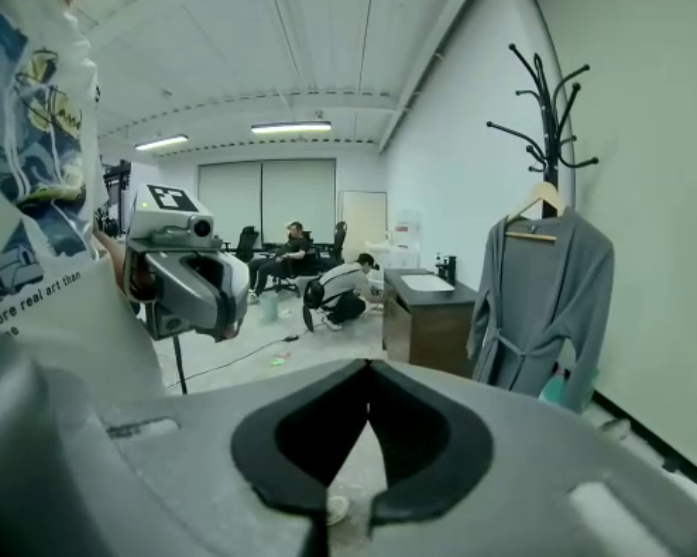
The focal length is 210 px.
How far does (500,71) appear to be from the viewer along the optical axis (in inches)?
27.31

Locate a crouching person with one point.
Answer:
(339, 285)

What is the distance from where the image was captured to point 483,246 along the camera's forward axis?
3.799 ft

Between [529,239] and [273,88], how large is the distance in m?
3.144

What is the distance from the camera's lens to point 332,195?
4.167m

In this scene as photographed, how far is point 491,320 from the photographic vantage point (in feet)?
2.118

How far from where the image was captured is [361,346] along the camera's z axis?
1.967 meters

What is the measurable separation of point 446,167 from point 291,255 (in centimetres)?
226.9

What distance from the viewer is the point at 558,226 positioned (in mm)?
385

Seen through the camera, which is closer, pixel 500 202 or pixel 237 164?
pixel 500 202

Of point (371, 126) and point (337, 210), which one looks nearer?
point (371, 126)

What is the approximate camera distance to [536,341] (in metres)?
0.430

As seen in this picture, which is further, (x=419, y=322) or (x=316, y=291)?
(x=316, y=291)

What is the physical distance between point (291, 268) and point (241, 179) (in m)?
2.644

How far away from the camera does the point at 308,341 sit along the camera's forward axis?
204.5 cm

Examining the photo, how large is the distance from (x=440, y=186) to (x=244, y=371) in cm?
225.9

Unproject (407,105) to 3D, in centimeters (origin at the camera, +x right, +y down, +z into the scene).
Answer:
(77.6, -239.2, 230.4)

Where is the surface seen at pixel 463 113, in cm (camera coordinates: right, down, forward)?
(84.0, -121.2, 116.0)
